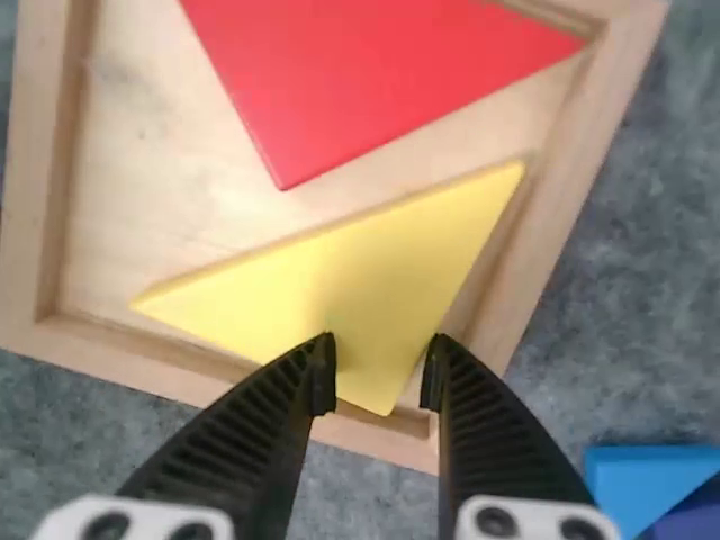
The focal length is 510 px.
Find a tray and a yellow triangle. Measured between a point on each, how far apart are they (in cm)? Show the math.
Tray: at (27, 169), depth: about 11.9 cm
Yellow triangle: at (360, 282), depth: about 12.2 cm
Difference across the image: about 8.2 cm
Depth difference = 12.2 - 11.9 = 0.3 cm
Distance = sqrt(difference across the image^2 + depth difference^2) = sqrt(8.2^2 + 0.3^2) = 8.2 cm
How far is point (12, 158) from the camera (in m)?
0.118
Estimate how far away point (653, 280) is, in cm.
12.1
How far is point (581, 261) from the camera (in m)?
0.121
